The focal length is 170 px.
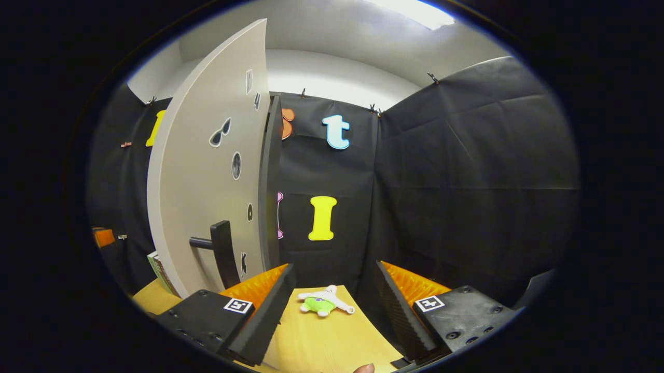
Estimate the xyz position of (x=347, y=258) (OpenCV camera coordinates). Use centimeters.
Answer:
(10.5, 54.1, 107.1)

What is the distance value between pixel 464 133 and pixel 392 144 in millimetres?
490

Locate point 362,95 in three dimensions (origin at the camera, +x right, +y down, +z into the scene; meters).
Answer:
(0.243, -0.884, 1.150)

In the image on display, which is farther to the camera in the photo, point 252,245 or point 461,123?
point 461,123

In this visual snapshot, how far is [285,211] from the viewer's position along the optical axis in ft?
3.02

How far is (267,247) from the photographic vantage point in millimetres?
406

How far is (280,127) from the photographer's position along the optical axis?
0.57 metres

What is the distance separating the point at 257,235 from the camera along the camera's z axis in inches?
14.78

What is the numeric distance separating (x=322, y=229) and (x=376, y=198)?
0.42 m

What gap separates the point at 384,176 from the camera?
3.328 ft

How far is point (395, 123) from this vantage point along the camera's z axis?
0.94m

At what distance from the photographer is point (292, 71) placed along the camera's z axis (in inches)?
37.59

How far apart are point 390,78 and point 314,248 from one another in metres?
1.92

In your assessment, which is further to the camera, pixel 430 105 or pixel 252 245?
pixel 430 105

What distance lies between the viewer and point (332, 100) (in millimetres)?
1033

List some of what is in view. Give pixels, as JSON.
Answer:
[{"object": "table", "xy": [332, 342]}]

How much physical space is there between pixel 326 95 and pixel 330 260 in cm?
132.2

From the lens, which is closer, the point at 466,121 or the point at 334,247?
the point at 466,121
